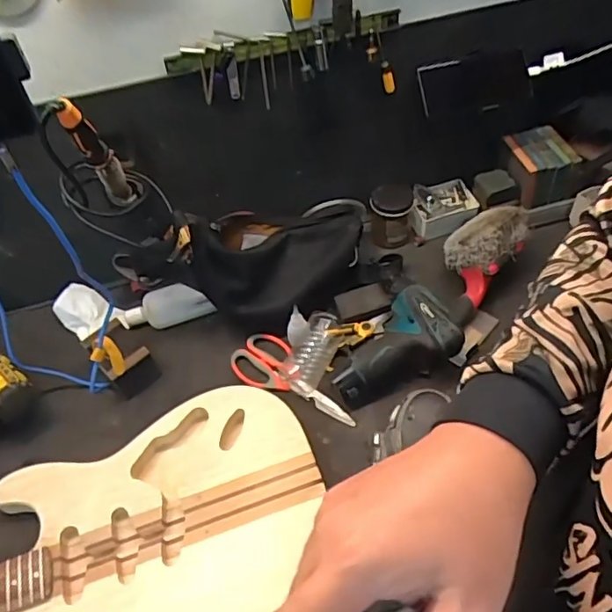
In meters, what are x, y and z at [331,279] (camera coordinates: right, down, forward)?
(0.038, -0.041, 0.830)

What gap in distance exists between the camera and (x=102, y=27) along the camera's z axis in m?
0.594

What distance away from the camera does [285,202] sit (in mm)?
903

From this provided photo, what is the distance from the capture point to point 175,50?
66.2 centimetres

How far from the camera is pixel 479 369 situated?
33.2 cm

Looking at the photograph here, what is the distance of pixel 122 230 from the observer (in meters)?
0.803

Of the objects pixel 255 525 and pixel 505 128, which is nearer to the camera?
pixel 255 525

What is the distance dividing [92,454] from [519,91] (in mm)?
787

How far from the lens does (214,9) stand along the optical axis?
62.7cm

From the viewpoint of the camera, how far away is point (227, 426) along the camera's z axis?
0.721 m

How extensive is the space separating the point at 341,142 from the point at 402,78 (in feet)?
0.414

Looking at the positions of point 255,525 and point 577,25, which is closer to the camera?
point 255,525

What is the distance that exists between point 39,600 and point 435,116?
806 millimetres

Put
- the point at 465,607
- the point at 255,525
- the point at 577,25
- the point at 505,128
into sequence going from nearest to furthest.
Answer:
the point at 465,607, the point at 255,525, the point at 577,25, the point at 505,128

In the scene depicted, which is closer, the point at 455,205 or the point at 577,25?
the point at 577,25

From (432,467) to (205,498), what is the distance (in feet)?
1.483

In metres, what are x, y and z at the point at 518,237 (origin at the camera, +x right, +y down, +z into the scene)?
(0.313, -0.101, 0.803)

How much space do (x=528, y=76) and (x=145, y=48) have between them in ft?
1.724

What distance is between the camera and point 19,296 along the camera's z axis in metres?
0.896

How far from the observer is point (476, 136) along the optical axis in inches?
33.35

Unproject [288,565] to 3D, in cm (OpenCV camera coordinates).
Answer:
(-1.9, 28.7, 60.2)

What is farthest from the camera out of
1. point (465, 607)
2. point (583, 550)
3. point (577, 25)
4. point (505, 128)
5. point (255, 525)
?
point (505, 128)

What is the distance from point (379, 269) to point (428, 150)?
0.205 m
